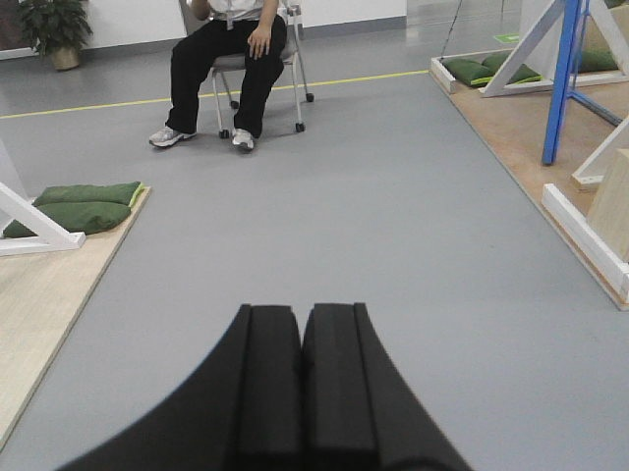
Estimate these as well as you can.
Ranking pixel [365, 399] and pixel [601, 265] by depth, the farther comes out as pixel [601, 265].
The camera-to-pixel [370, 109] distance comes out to 2.83 m.
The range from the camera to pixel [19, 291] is 1.65 m.
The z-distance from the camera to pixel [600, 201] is 1.42 m.
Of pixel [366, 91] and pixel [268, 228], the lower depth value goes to pixel [268, 228].
